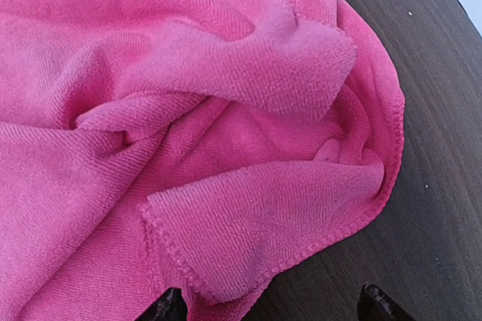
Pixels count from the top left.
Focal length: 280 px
can u tell if the pink towel @ (197, 138) is left or right of gripper
(a) left (b) right
Answer: a
